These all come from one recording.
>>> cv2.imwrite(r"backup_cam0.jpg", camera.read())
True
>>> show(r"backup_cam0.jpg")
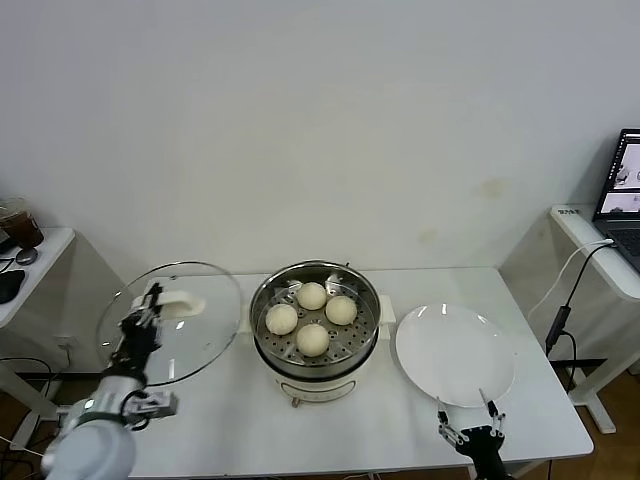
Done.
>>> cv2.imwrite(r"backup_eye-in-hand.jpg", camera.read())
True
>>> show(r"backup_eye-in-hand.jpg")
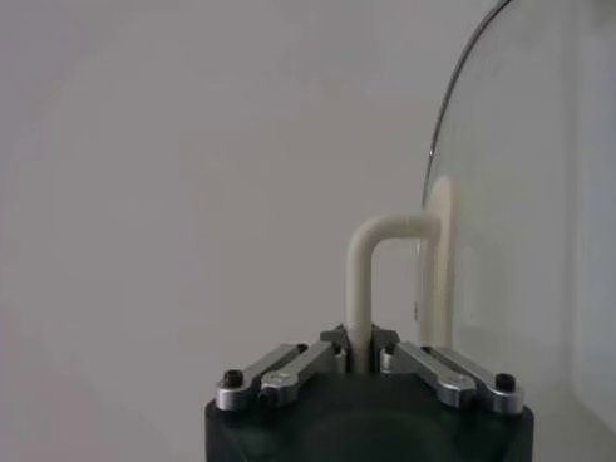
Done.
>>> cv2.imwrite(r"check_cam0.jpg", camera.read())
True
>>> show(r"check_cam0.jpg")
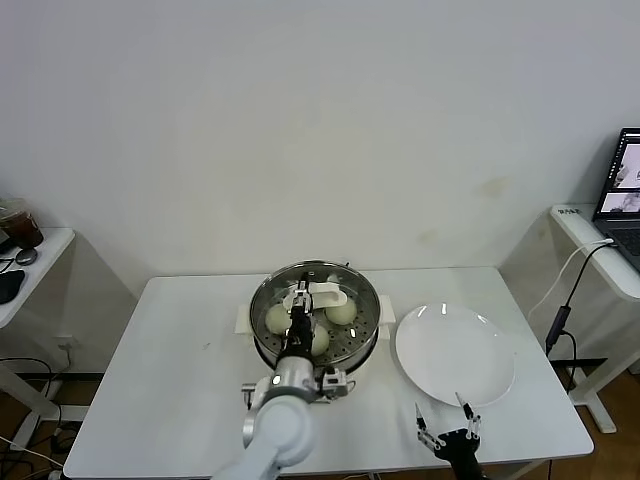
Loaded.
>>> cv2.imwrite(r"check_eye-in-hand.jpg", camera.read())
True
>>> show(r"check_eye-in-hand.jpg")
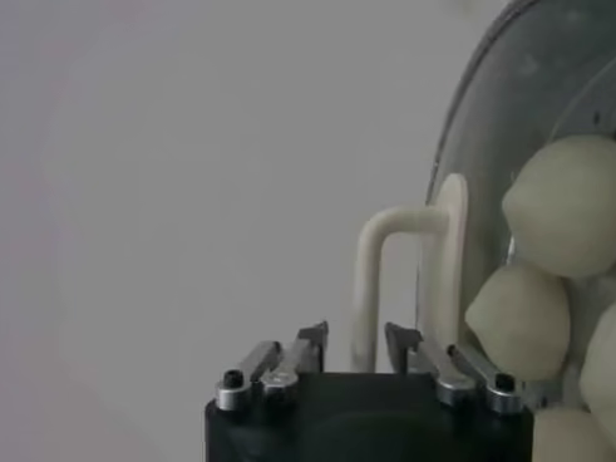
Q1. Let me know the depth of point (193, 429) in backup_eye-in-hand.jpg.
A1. Roughly 24.9 inches.

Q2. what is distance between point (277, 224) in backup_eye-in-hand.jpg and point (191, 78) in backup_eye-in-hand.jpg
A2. That's roughly 9.1 inches.

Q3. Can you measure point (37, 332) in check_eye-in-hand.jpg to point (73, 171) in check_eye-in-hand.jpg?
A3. 7.9 inches or so.

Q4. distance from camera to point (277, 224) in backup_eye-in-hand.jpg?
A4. About 23.1 inches.

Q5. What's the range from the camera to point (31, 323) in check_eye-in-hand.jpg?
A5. 20.8 inches from the camera.

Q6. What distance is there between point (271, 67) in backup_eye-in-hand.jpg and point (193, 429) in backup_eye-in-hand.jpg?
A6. Looks like 21.2 inches.

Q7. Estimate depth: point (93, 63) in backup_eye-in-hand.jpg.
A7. Depth: 23.8 inches.

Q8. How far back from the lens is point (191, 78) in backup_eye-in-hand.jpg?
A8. The depth is 22.9 inches.

